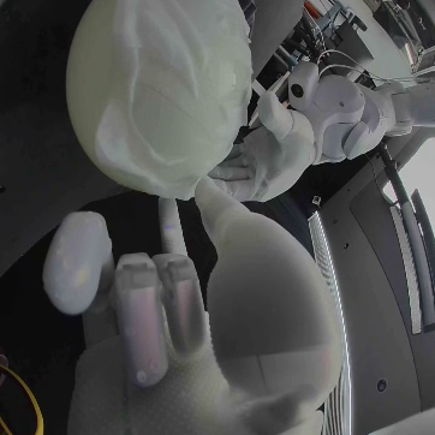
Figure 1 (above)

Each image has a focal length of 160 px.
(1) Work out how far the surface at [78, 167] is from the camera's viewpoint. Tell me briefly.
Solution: The depth is 0.18 meters.
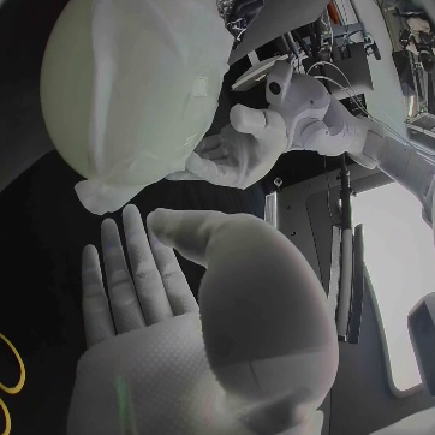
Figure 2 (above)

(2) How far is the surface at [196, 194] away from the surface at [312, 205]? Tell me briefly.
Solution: The distance is about 1.87 meters.
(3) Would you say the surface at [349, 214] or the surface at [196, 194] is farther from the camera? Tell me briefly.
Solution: I think the surface at [196, 194].
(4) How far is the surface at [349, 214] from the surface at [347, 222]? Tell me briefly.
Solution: They're about 0.03 meters apart.
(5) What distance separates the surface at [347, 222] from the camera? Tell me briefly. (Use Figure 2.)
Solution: About 0.55 meters from the camera.
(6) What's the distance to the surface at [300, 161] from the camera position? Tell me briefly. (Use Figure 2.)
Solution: 2.61 meters.
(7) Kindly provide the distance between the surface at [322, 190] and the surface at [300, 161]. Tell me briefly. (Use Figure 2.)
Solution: It's about 0.59 meters.
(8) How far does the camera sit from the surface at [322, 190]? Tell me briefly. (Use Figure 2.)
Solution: Close to 2.26 meters.
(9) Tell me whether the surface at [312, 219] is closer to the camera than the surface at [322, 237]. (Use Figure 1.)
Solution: No.
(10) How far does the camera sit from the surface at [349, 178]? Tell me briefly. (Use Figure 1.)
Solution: That's 2.20 meters.
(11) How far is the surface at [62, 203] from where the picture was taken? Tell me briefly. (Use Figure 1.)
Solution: The depth is 0.18 meters.
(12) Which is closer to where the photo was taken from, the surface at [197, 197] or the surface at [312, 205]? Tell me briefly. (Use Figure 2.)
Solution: The closer one is the surface at [197, 197].
